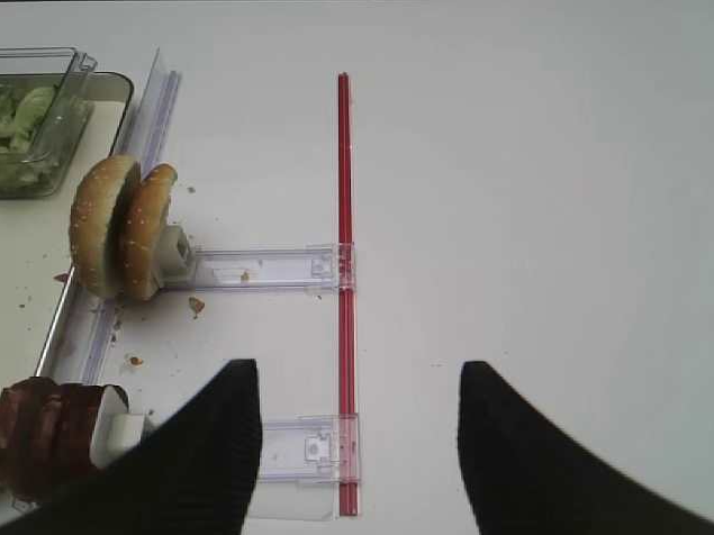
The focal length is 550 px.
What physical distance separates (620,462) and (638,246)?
0.170 m

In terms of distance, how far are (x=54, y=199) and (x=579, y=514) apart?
1.535 feet

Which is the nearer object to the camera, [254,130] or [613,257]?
[613,257]

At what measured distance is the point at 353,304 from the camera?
1.281 feet

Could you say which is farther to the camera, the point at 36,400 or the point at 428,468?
the point at 428,468

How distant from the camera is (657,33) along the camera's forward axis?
0.582 m

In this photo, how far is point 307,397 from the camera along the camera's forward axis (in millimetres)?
350

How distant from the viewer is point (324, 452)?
1.087 feet

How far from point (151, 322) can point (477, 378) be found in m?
0.319

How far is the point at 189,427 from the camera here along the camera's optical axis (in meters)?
0.089

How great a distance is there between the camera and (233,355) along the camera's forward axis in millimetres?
367

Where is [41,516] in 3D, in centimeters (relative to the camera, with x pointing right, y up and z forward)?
(-3.7, -2.9, 6.6)

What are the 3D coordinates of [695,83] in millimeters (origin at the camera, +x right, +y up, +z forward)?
(330, 179, 533)

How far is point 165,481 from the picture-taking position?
0.075 metres

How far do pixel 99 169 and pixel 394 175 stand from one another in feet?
0.748

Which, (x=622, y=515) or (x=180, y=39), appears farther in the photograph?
(x=180, y=39)

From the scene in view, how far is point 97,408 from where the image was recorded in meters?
0.283
